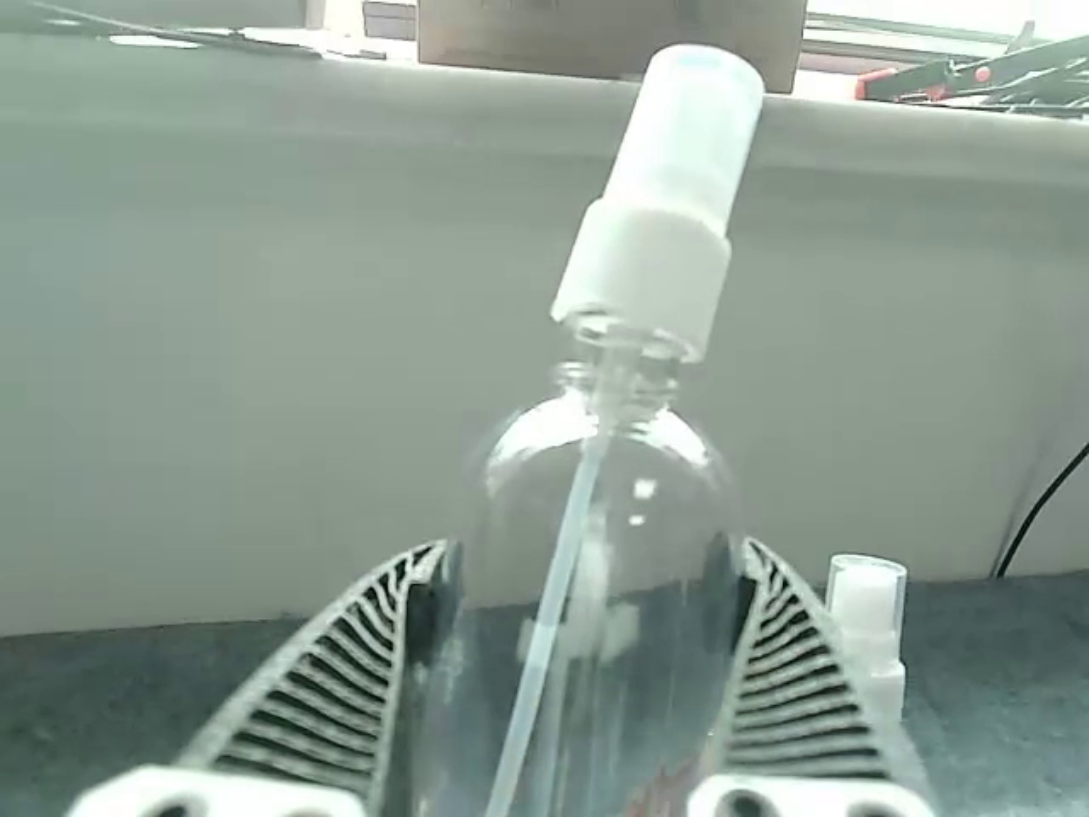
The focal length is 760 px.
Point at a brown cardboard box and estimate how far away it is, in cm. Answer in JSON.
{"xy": [581, 38], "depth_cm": 34.8}
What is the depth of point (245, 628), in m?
0.404
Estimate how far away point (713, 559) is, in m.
0.129
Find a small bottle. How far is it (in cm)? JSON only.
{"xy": [863, 596], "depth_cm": 19.3}
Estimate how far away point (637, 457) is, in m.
0.123
